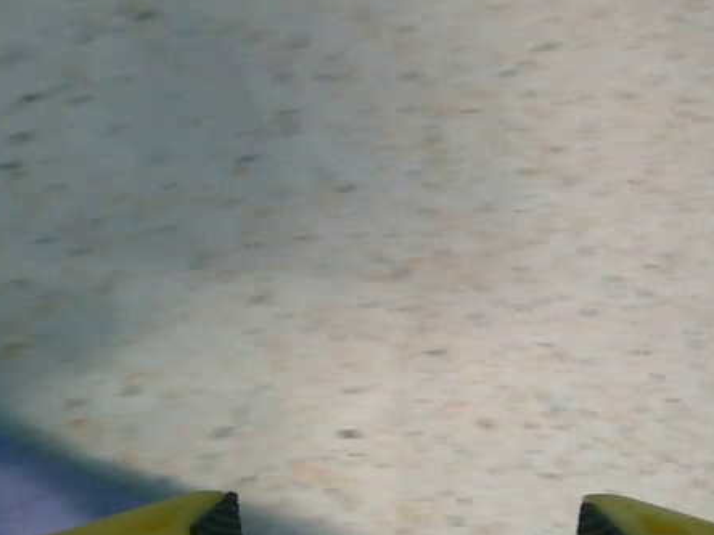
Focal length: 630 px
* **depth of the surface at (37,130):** 12.1 cm.
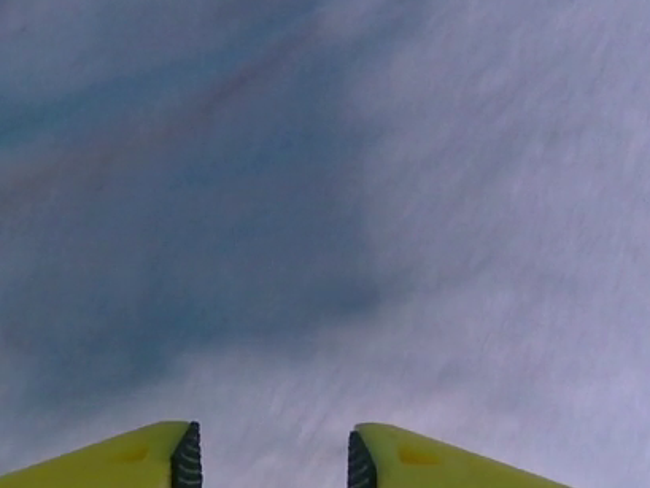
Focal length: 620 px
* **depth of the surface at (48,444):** 10.5 cm.
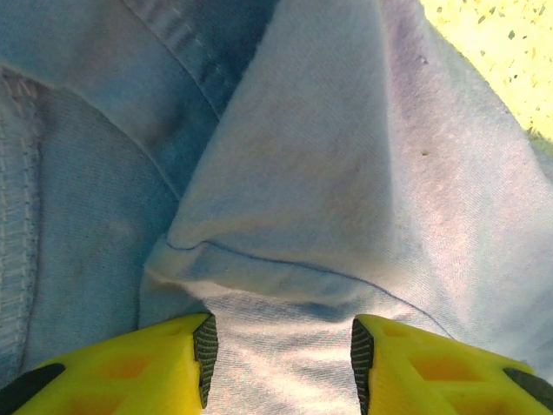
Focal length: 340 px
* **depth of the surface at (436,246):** 12.3 cm.
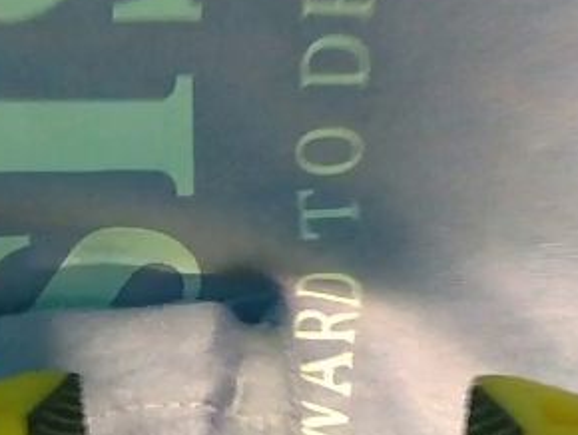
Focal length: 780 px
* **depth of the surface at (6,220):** 10.2 cm.
